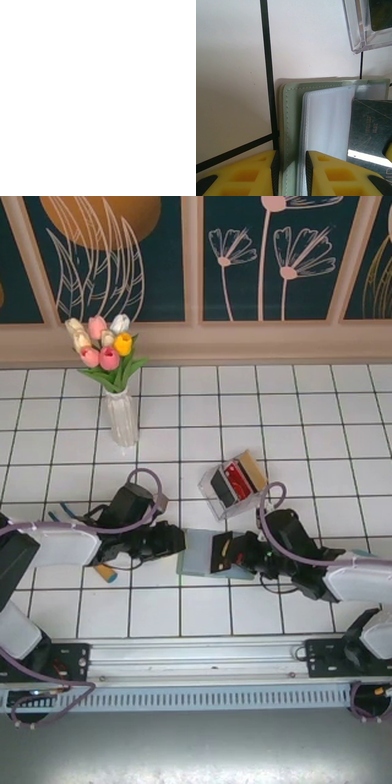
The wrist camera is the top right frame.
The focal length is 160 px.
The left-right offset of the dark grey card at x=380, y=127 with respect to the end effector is 7.4 cm right.
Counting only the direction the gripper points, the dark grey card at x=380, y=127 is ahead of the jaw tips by 4.0 cm.
